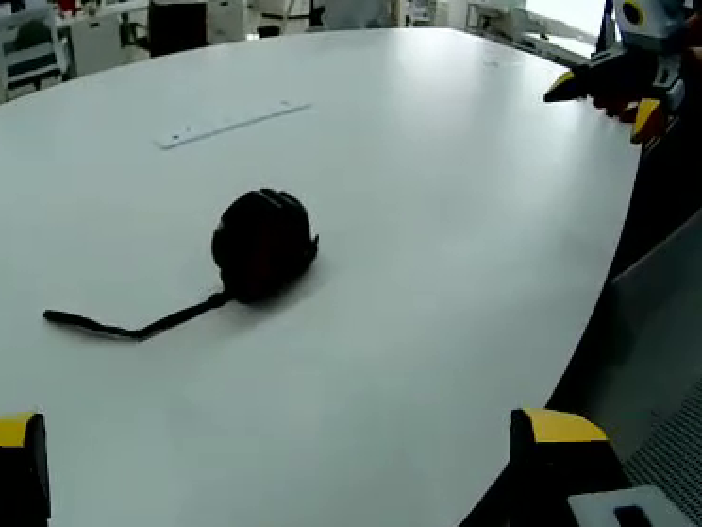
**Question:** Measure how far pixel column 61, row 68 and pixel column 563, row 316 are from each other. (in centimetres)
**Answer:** 322.7 centimetres

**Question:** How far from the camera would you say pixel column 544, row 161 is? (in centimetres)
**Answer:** 64.2 centimetres

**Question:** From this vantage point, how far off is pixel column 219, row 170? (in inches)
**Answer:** 19.6 inches

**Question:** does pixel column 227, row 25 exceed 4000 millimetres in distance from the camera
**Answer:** no

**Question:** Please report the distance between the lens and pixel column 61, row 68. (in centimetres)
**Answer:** 210.9 centimetres

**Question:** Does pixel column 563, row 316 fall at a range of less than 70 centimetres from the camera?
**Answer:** yes

